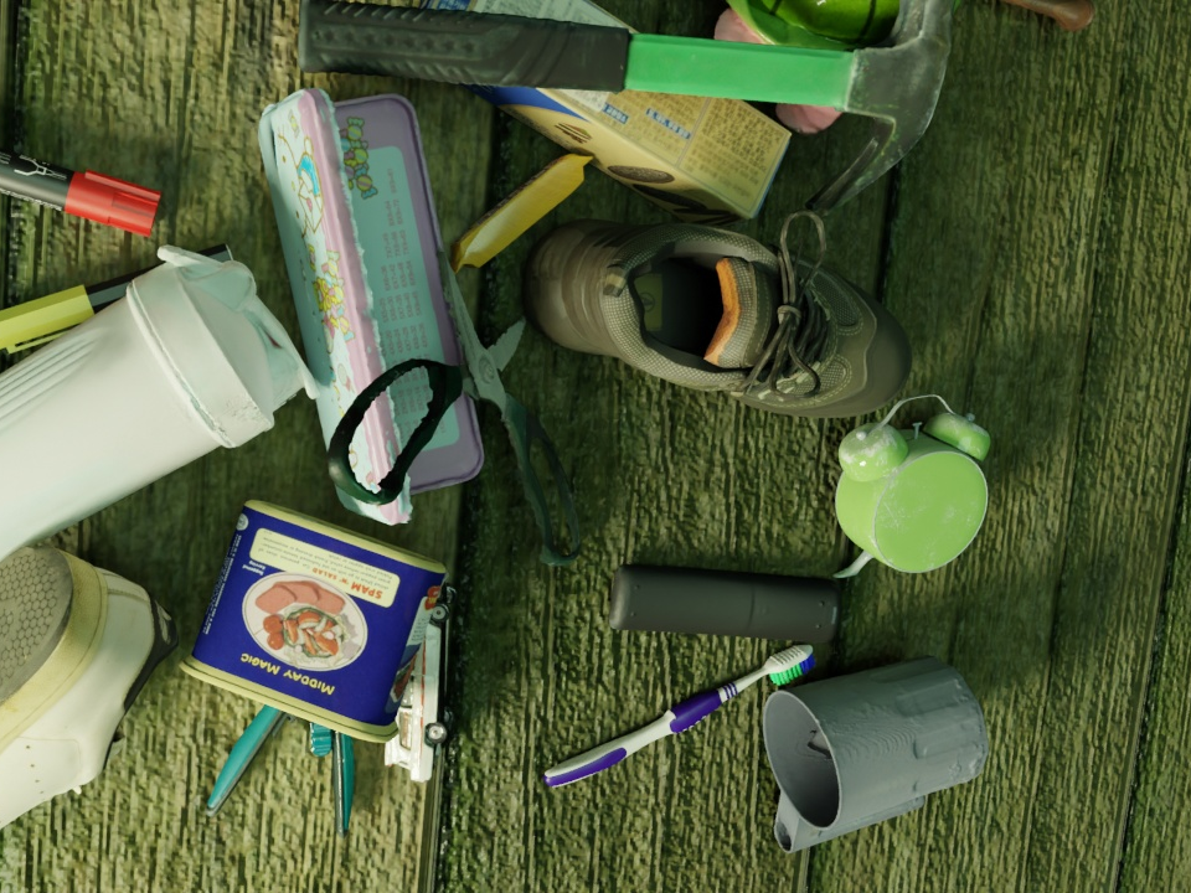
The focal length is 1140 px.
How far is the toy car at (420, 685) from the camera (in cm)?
63.8
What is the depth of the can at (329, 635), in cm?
59.1
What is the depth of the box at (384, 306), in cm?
57.5
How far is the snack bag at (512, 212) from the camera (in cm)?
62.1
